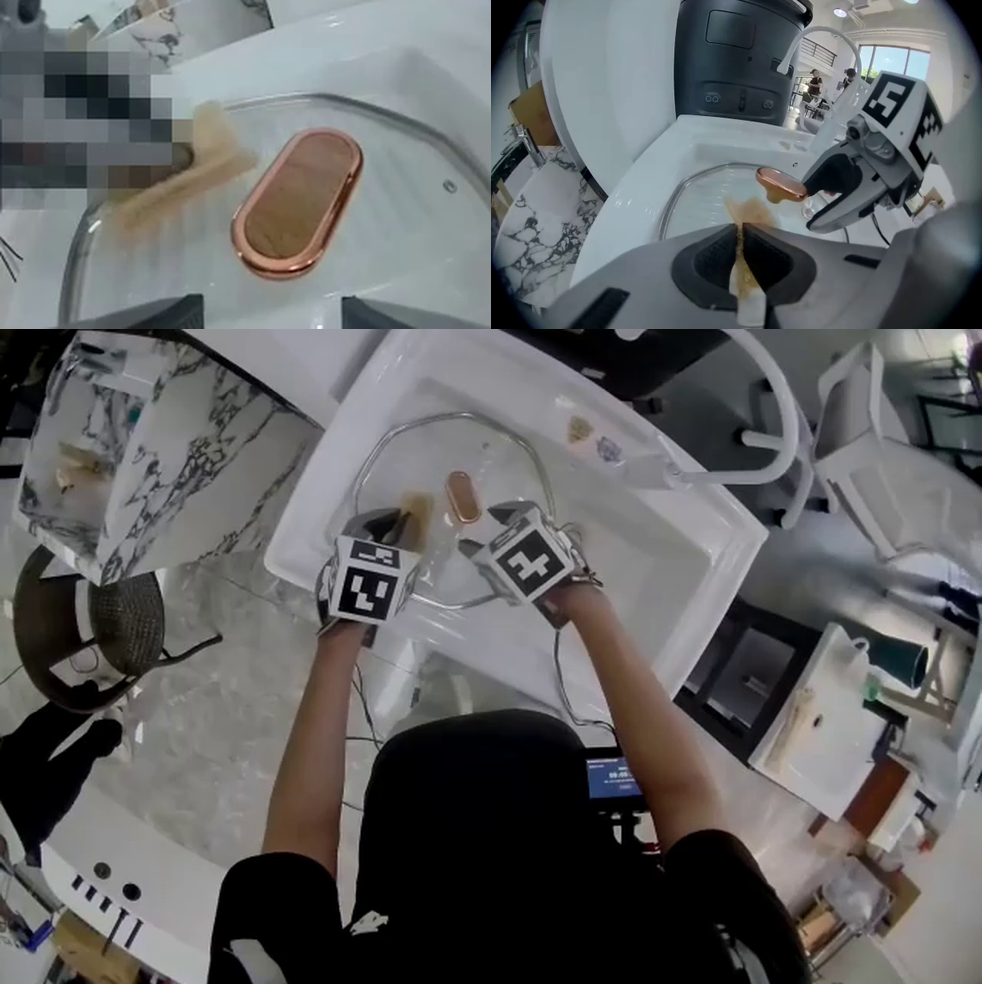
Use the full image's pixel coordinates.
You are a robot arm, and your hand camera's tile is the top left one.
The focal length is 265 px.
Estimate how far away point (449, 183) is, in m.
0.186
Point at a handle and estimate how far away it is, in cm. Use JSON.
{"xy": [298, 201], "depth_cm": 10.3}
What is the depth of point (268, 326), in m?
0.151
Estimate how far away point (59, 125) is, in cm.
9.9
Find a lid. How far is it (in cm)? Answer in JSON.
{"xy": [461, 221], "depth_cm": 16.6}
